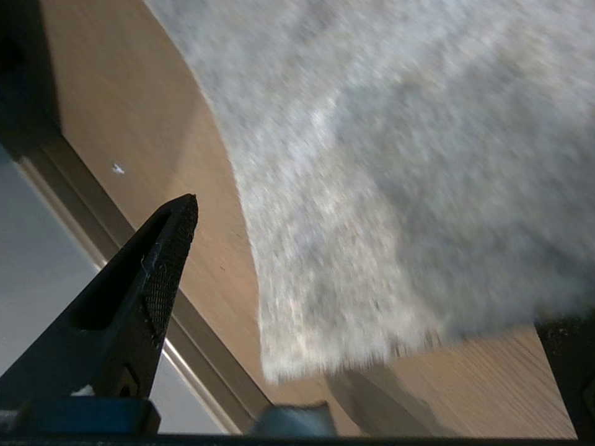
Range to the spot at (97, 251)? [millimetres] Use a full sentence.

The camera's distance to the spot at (97, 251) comes out to 571 mm.

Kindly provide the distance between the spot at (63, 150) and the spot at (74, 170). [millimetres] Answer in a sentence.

The straight-line distance between the spot at (63, 150) and the spot at (74, 170) is 35 mm.

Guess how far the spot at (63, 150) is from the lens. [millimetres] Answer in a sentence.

Along the camera's viewing axis, the spot at (63, 150) is 593 mm out.

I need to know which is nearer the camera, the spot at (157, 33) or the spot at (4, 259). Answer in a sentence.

Of the two, the spot at (157, 33) and the spot at (4, 259), the one nearest the camera is the spot at (157, 33).

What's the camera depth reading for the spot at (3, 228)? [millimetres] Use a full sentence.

The camera's distance to the spot at (3, 228) comes out to 557 mm.

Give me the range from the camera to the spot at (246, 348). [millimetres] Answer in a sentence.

Relative to the camera, the spot at (246, 348) sits at a depth of 535 mm.

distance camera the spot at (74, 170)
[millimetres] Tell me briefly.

The depth of the spot at (74, 170) is 591 mm.

